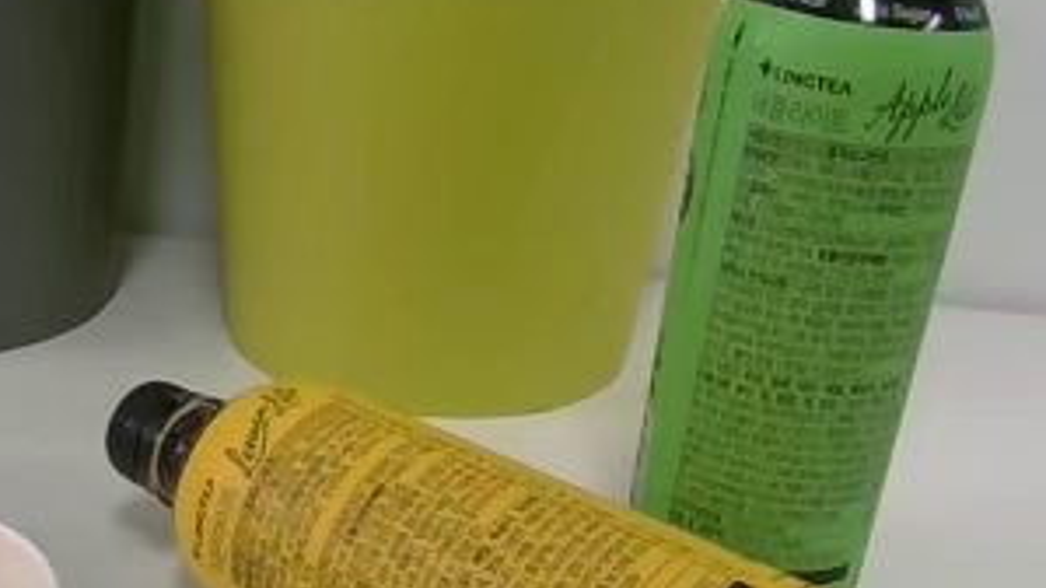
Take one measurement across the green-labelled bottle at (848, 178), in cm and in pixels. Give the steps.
Physical span ≈ 6.0 cm
Edges: (695, 138), (955, 206)
Span in pixels = √((955 − 695)² + (206 − 138)²) = 269 px
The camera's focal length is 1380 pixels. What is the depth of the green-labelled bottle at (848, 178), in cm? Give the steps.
Depth = focal length × physical span ÷ span in pixels = 1380 × 6.0 ÷ 269 = 30.8 cm
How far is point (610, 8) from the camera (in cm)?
41.6
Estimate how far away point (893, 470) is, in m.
0.463
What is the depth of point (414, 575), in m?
0.296
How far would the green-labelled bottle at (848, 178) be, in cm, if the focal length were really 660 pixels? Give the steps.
Depth = focal length × physical span ÷ span in pixels = 660 × 6.0 ÷ 269 = 14.7 cm
